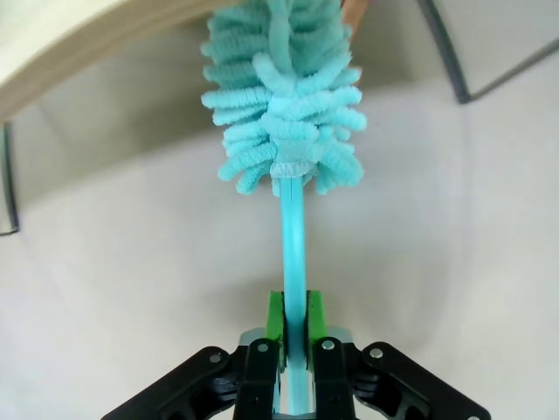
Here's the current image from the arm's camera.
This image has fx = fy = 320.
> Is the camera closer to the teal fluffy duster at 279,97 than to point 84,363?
yes
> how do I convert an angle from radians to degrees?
Multiply the radians by 180 and divide by pi.
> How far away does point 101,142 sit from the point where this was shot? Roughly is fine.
Close to 8 in.
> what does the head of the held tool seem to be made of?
soft, fluffy fabric, maybe microfiber
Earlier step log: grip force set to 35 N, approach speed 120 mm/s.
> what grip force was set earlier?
35 N
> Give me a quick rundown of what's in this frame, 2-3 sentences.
A black gripper with green finger pads is holding a teal duster by its handle, with the fluffy head pointing away from the gripper. Below is a pale, smooth floor, and a curved light-wood-colored edge shows at the top left. Thin dark bars, possibly furniture legs, are visible at the left and upper right.
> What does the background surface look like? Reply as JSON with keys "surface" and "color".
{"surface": "smooth floor", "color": "off-white"}
